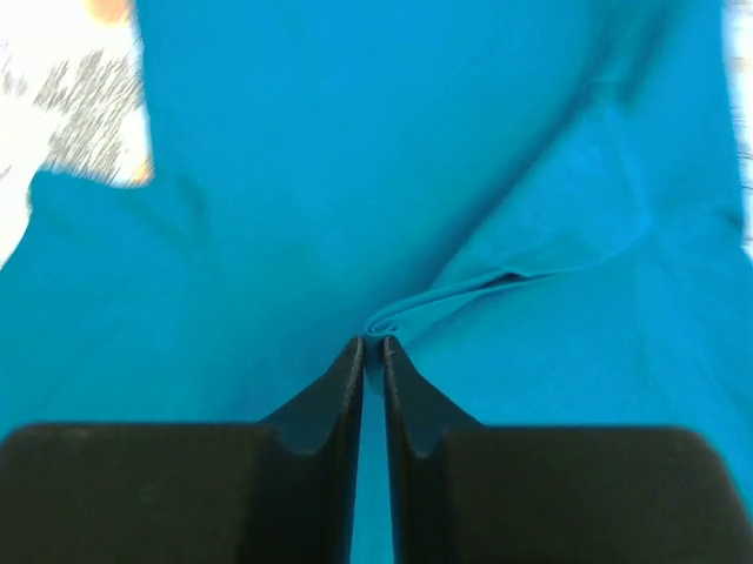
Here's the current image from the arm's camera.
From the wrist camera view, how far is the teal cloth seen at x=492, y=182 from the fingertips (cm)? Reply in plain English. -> Straight-line range from the fingertips to the teal cloth: 13.5 cm.
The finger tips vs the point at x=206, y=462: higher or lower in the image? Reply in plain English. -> In the image, the finger tips appear higher than the point at x=206, y=462.
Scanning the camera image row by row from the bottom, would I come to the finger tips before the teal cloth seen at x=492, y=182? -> Yes.
